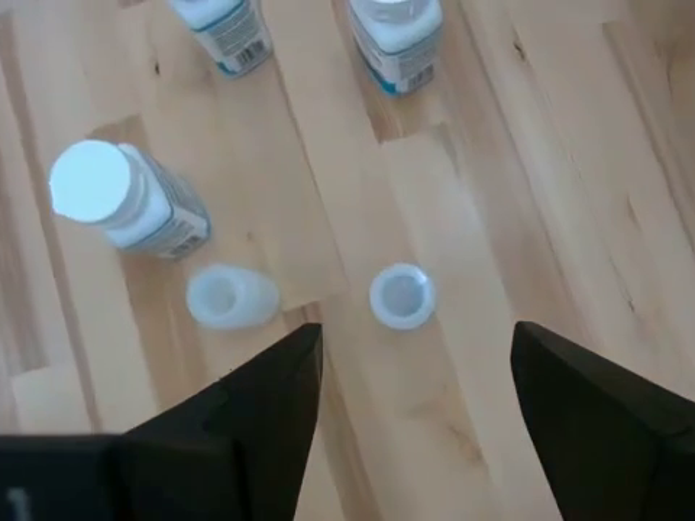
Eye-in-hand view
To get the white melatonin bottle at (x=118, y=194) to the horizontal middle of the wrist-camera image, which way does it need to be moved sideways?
Right
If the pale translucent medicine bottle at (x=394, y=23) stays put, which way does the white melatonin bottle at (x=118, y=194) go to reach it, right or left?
Right
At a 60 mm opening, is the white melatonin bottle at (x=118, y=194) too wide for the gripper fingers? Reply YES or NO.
NO
